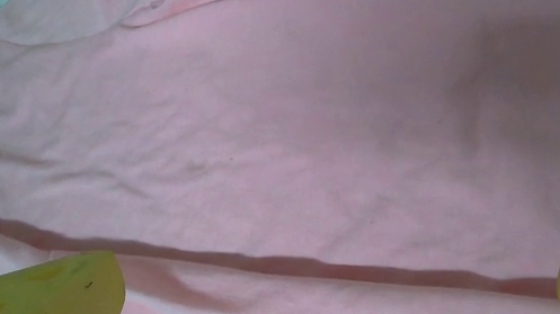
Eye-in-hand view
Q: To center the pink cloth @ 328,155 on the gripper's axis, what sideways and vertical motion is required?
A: Left by 0.4 cm; down by 4.9 cm.
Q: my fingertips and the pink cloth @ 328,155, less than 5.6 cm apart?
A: No.
